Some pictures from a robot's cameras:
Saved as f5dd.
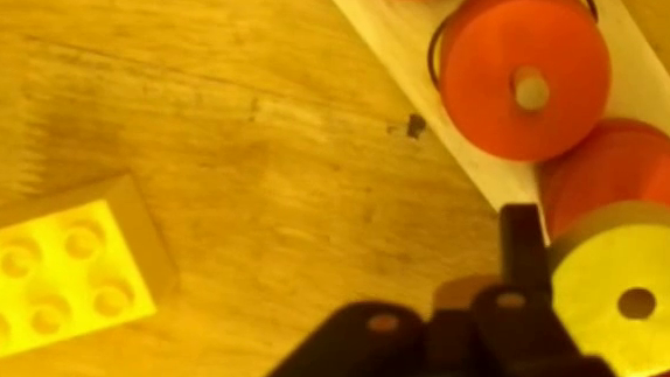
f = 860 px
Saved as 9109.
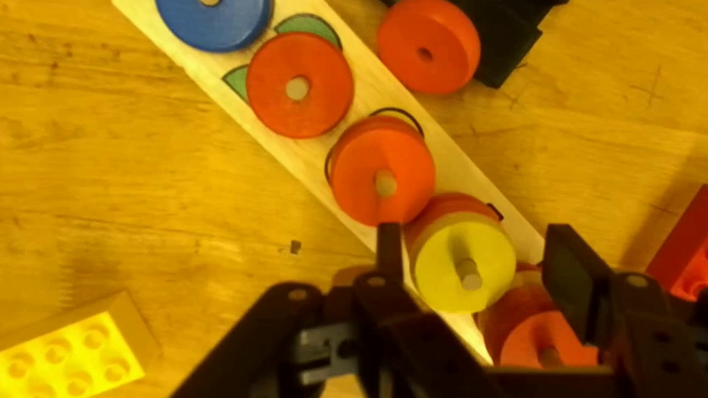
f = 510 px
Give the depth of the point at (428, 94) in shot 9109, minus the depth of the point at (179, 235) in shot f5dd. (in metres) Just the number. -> -0.036
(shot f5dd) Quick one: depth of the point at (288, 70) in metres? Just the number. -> 0.214
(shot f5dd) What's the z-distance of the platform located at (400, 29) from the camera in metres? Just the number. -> 0.203
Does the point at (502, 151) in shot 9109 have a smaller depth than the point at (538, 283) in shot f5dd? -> No.
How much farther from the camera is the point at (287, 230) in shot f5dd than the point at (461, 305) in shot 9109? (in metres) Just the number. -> 0.053
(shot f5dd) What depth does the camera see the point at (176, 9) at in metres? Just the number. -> 0.212
